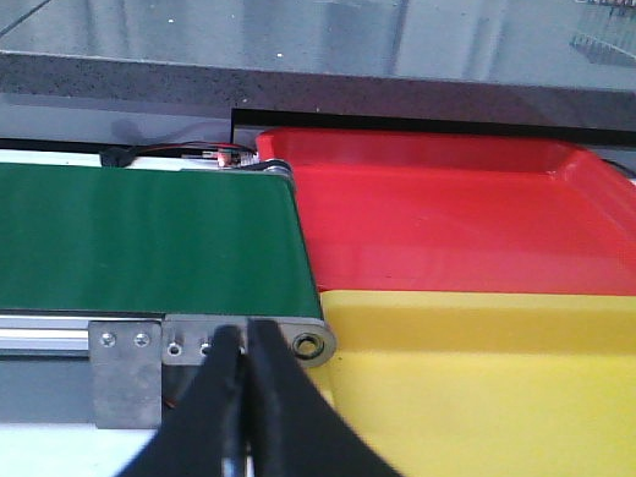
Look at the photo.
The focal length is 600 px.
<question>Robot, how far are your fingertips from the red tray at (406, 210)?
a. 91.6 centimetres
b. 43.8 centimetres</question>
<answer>b</answer>
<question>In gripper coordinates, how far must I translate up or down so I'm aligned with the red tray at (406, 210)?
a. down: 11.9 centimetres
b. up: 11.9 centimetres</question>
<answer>a</answer>
